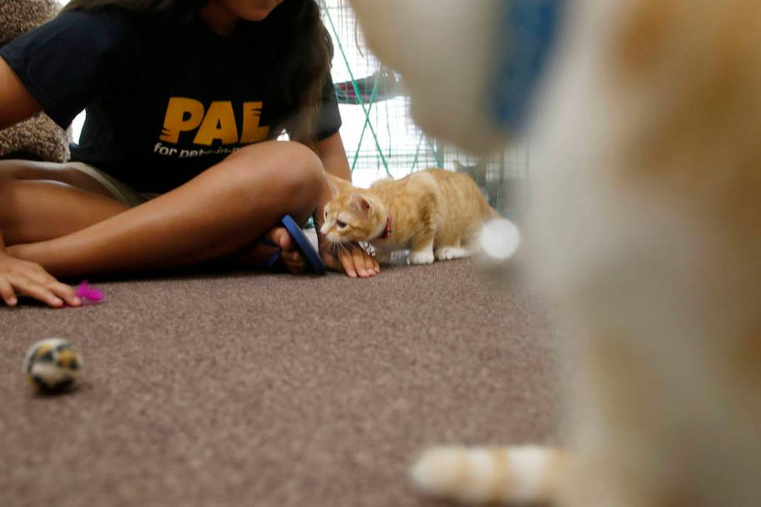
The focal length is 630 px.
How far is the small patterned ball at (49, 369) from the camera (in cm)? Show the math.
Edges: (23, 365), (82, 365)
Real span ≈ 4.9 cm
Span in pixels = 82 - 23 = 59 px
Depth = focal length · real span / span in pixels = 630 · 4.9 / 59 = 52.3 cm
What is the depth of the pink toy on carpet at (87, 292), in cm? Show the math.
Edges: (75, 293), (103, 293)
Real span ≈ 4.1 cm
Span in pixels = 103 - 75 = 28 px
Depth = focal length · real span / span in pixels = 630 · 4.1 / 28 = 92.2 cm
